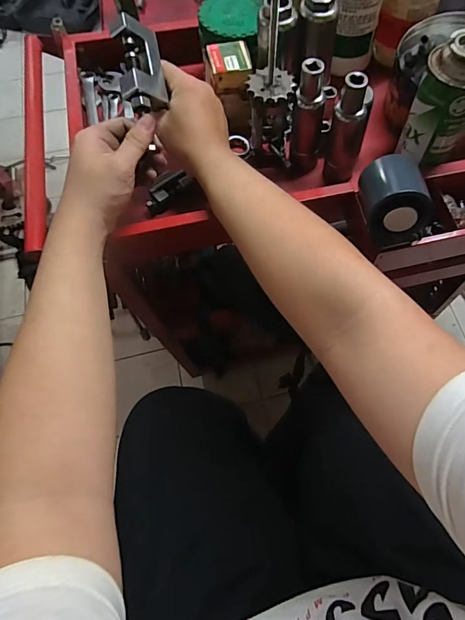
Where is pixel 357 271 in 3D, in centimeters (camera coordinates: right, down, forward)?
(10.1, -3.2, 30.8)

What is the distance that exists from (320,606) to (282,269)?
31.5cm

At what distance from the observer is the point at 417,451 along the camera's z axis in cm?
24.1

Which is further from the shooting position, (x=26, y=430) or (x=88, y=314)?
(x=88, y=314)

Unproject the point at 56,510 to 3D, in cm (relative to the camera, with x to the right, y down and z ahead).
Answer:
(-12.0, 13.9, 30.5)

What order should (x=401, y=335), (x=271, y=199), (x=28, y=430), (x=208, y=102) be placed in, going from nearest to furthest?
(x=401, y=335), (x=28, y=430), (x=271, y=199), (x=208, y=102)

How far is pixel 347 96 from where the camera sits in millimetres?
422

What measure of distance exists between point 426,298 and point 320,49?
2.225 feet

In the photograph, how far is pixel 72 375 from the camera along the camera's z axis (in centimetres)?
35.3

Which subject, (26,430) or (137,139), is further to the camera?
(137,139)

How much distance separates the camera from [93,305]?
15.65 inches

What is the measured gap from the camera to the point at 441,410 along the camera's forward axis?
23.1cm

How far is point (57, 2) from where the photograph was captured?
184.2 centimetres

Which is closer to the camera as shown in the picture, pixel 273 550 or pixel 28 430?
pixel 28 430

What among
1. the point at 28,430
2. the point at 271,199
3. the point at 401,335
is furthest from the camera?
the point at 271,199

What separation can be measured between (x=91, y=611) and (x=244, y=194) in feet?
1.109

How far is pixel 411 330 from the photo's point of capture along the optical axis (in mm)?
274

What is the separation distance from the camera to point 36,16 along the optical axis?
5.941 feet

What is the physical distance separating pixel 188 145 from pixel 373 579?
0.479 meters

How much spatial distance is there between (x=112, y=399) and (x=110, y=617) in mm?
160

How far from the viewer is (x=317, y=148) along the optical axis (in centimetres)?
52.0

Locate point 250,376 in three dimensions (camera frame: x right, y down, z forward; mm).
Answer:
(57, 174, 1077)

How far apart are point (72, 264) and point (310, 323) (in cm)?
22.5
